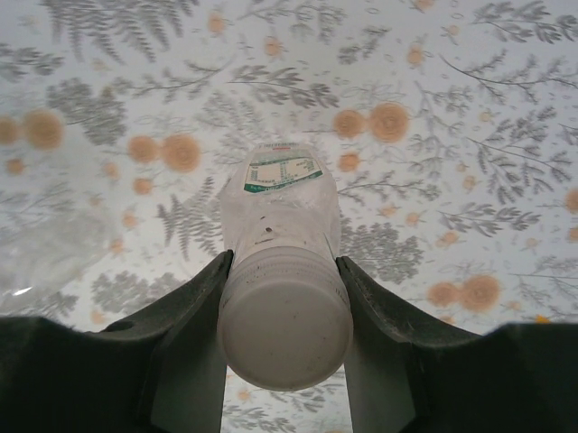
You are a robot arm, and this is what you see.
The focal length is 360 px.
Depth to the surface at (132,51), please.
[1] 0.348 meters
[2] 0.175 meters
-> [1] 0.348 meters
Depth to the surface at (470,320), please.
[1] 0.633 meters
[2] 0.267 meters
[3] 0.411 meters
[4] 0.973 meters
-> [3] 0.411 meters
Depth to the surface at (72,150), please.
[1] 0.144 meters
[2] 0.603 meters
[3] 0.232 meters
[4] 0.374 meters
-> [4] 0.374 meters
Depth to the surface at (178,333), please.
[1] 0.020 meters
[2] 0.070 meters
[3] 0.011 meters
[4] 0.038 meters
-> [2] 0.070 meters
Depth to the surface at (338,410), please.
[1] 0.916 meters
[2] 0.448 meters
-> [2] 0.448 meters
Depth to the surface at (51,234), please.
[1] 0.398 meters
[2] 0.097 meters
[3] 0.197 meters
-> [1] 0.398 meters
